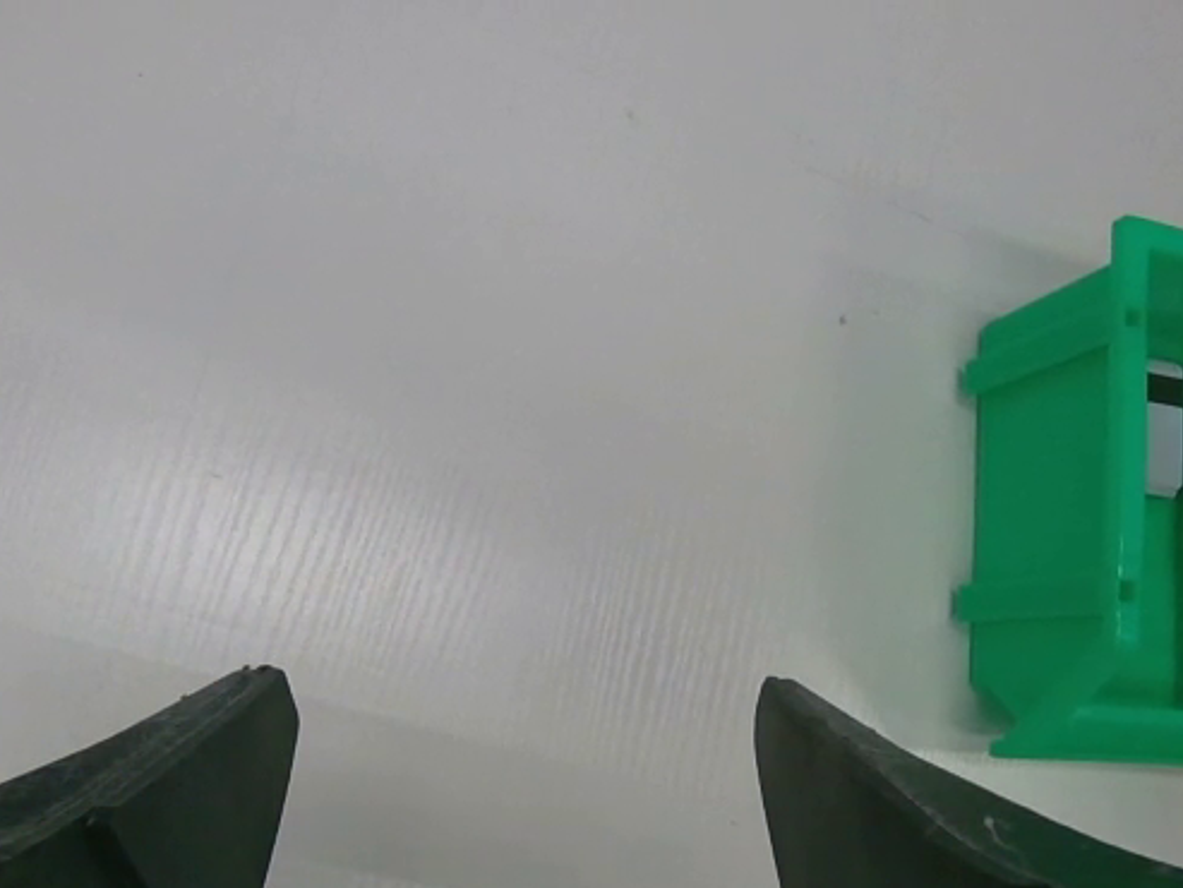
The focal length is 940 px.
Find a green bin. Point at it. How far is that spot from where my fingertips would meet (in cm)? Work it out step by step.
Where the fingertips would meet: pixel (521, 687), depth ≈ 15.0 cm
Green bin: pixel (1133, 618), depth ≈ 28.9 cm
Forward = object depth − fingertip depth = 28.9 − 15.0 = 13.9 cm
Right of the fingertips ≈ 18.6 cm
Down from the fingertips ≈ -0.6 cm
Distance = √(forward² + right² + down²) = √(13.9² + 18.6² + (-0.6)²) = 23.2 cm
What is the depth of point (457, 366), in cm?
32.1
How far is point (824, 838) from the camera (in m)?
0.110
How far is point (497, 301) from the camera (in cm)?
32.7
